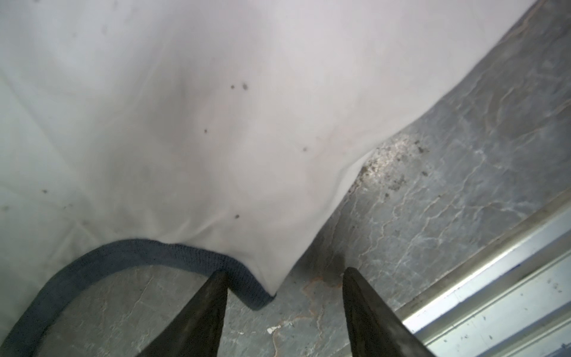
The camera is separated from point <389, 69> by 3.3 in.
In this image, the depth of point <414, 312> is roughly 4.1 in.
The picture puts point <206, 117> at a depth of 3.8 in.
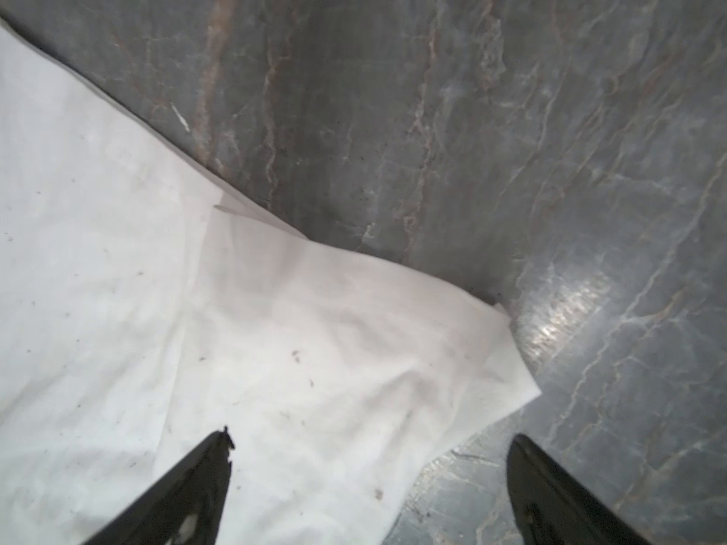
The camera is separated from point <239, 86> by 5.5 in.
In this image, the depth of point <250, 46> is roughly 5.3 in.
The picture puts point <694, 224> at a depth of 4.1 in.
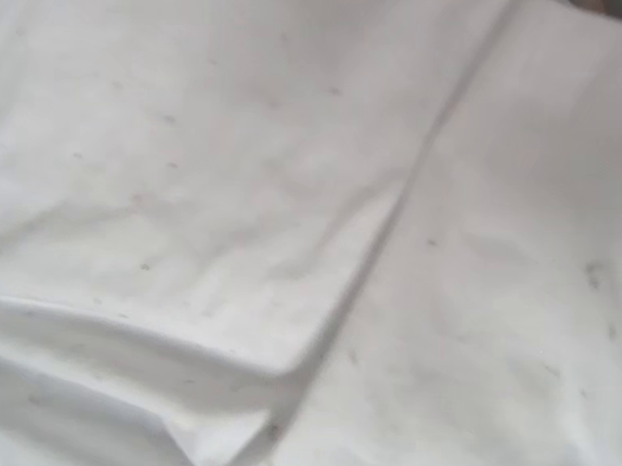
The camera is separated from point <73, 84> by 9.3 in.
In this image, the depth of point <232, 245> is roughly 8.3 in.
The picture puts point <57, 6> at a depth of 9.3 in.
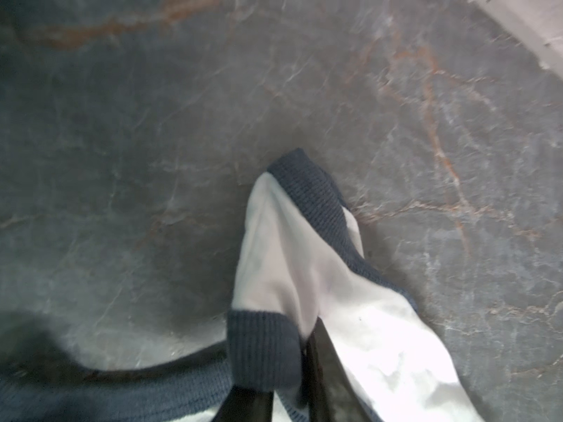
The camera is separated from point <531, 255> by 5.7 in.
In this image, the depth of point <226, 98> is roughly 3.8 in.
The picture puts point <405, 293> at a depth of 4.7 in.
